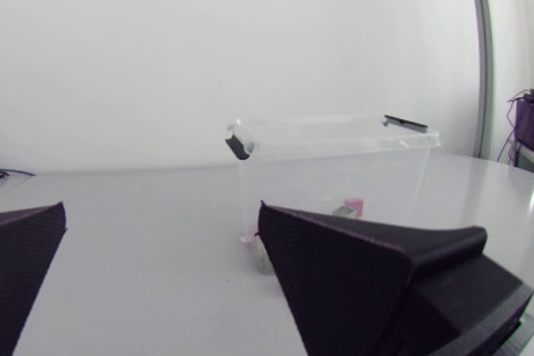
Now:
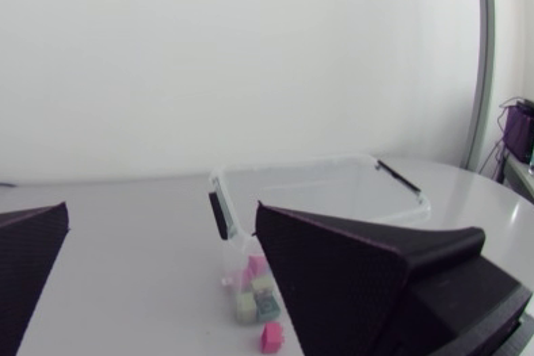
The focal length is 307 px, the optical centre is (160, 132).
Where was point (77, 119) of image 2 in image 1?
[98, 107]
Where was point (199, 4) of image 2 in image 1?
[211, 1]
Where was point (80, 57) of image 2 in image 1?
[102, 48]
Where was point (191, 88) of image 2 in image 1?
[206, 78]
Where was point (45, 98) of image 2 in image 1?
[68, 85]
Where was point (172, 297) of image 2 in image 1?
[189, 251]
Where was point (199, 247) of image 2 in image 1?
[216, 213]
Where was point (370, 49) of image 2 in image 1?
[373, 43]
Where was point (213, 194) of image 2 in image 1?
[230, 139]
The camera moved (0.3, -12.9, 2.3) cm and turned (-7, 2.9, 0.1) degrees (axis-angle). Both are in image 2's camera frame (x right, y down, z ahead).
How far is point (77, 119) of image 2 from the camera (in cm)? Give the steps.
Same point in image 1: (98, 107)
Lens distortion: small
With the camera's turn undone = (98, 107) rotated by (7, -2.9, -0.1) degrees = (80, 68)
Disparity in y = 68 − 119 = -51 px
Pixels from centre = 68 − 132 = -64 px
Depth = (focal length × move down − pixels from centre × move ahead) ÷ disparity = (307 × (-12.9) − (-64) × 2.3) ÷ (-51) = (-3960.3 − (-147.2)) ÷ (-51) = -3813.1 ÷ (-51) = 74.8 cm
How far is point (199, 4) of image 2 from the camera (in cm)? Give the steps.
Same point in image 1: (211, 1)
Lens distortion: too large to triangulate
Depth ≈ 67.6 cm
